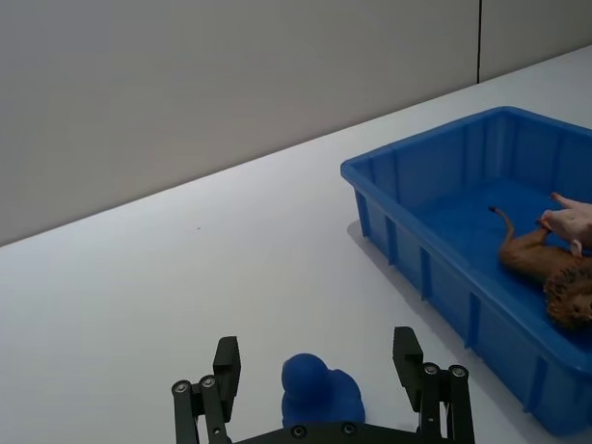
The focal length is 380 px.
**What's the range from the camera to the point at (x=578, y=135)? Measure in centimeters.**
About 28.5 centimeters

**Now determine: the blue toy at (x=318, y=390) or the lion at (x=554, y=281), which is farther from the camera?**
The lion

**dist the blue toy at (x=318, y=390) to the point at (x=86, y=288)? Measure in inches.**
About 10.7 inches

